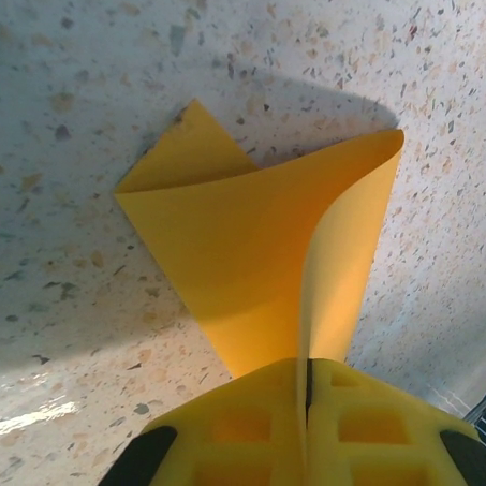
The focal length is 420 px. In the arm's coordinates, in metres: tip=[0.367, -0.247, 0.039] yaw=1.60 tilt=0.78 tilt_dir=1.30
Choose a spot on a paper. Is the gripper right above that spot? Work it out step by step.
Paper: pixel (264, 250)
Where the gripper would land: (248, 323)
Offset right in the picture ~ 0.008 m
Offset up in the picture ~ 0.021 m
Picture right, in the arm's axes = (cos(yaw), sin(yaw)) = (cos(1.60), sin(1.60)) = (-0.029, 1.000)
Picture up, in the arm's axes = (-sin(yaw), cos(yaw)) = (-1.000, -0.029)
Move = offset right * picture right + offset up * picture up = 0.008 * (-0.029, 1.000) + 0.021 * (-1.000, -0.029) = (-0.021, 0.007) m
Goal = tip + move = (0.367, -0.247) + (-0.021, 0.007) = (0.346, -0.240) m
Distance to move = sqrt((-0.021)**2 + 0.007**2) = 0.022 m
Lined up (within 0.02 m)? 0.022 >= 0.02, so no
